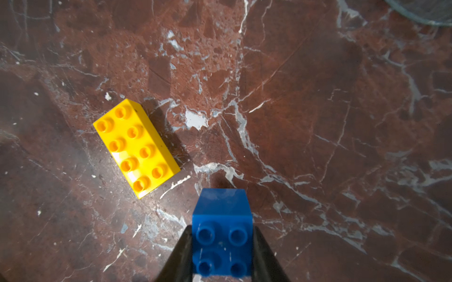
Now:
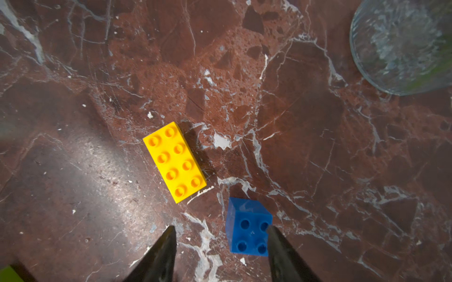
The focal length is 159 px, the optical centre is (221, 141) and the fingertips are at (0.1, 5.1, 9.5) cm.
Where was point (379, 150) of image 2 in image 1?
[420, 111]
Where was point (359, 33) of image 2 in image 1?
out of view
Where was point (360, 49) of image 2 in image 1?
out of view
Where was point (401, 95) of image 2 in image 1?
out of view
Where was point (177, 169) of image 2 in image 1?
[135, 157]
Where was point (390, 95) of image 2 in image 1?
[436, 28]
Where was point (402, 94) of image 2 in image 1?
out of view
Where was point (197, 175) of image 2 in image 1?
[161, 164]
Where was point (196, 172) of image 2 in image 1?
[159, 160]
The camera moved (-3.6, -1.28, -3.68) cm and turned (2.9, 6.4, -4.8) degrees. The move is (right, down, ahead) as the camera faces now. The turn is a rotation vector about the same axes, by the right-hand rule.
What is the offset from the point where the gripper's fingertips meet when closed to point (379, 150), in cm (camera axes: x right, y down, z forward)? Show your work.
Same point in image 1: (420, 111)
Lens distortion: small, but non-square pixels can throw off triangulation
Depth ≈ 18.3 cm
Right of the camera ≈ 18.3 cm
Down from the camera ≈ 0.9 cm
Offset = (right, down, depth) − fingertips = (18.3, 0.9, 18.3) − (0.1, 5.1, 9.5) = (18.2, -4.2, 8.8) cm
Between the fingers? no
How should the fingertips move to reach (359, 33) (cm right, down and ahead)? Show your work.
Same point in image 1: out of view, so can't triangulate
Depth ≈ 17.6 cm
Right of the camera ≈ 15.3 cm
Down from the camera ≈ -11.2 cm
Offset = (right, down, depth) − fingertips = (15.3, -11.2, 17.6) − (0.1, 5.1, 9.5) = (15.2, -16.3, 8.1) cm
Between the fingers? no
